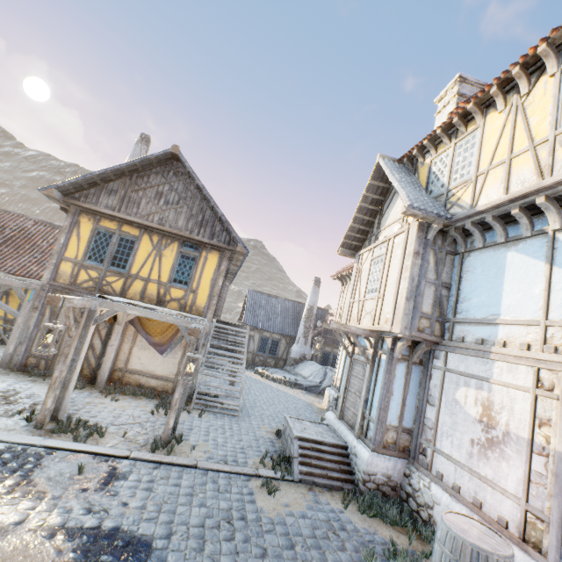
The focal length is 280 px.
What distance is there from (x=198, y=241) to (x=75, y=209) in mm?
4417

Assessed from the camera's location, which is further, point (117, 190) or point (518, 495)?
point (117, 190)

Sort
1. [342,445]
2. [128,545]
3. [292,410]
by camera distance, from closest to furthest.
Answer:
[128,545]
[342,445]
[292,410]

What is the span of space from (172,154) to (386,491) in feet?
40.4

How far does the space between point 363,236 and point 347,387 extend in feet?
18.9

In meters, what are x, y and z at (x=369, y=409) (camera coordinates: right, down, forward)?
(2.41, 3.51, 7.68)

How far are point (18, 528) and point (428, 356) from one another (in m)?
8.30

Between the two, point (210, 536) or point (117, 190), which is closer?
point (210, 536)

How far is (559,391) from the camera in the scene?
4504 mm

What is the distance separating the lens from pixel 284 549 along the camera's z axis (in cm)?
455

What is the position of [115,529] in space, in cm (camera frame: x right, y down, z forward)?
(-244, 366, 414)

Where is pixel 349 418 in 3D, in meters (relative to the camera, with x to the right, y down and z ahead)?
(2.09, 4.23, 8.65)

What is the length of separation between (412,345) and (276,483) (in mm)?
4762

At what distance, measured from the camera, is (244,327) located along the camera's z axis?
14.4 meters

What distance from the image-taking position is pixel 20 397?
296 inches

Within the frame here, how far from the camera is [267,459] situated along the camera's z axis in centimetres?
745

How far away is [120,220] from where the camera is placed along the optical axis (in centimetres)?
1046

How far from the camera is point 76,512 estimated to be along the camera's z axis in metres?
4.28

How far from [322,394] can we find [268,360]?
6.16 m

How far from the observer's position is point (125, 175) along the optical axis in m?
10.4

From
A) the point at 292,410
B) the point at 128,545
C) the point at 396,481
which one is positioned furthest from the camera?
the point at 292,410

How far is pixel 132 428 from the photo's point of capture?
7176 millimetres

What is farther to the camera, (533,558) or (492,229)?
(492,229)
